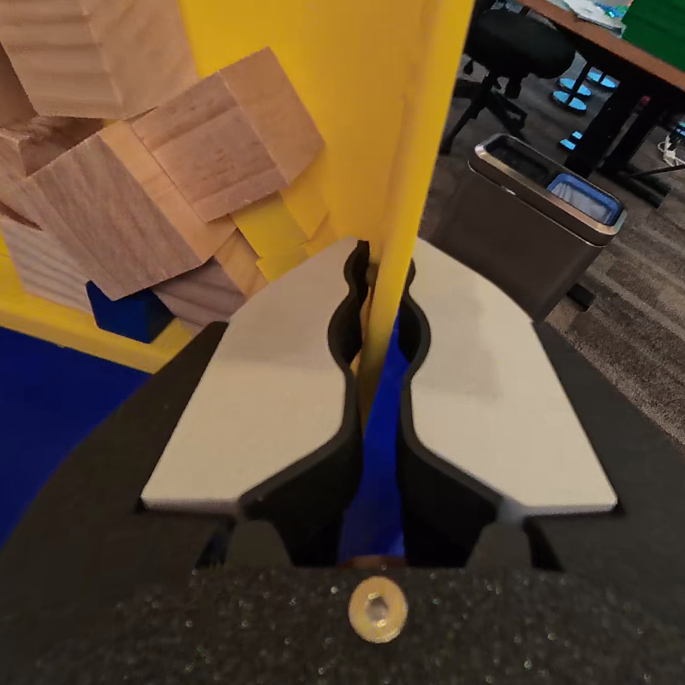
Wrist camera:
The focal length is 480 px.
What's the z-distance of the metal bin at (535, 222) from the camera? (Unit: centimetres) Approx. 116.5cm
What's the z-distance of point (339, 529) from the camera? (Unit: centimetres) Approx. 24.2cm
What's the z-distance of point (669, 325) from the camera? (Unit: centimetres) Approx. 153.9cm
What's the z-distance of point (578, 149) from the camera? (Unit: centimetres) Approx. 123.4cm
What's the z-distance of point (529, 533) from the camera? (Unit: centimetres) Approx. 6.4cm
What's the z-distance of point (656, 136) from the camera? (Unit: centimetres) Approx. 258.1cm
Is point (417, 338) or is point (581, 153) the farther one from the camera? Point (581, 153)
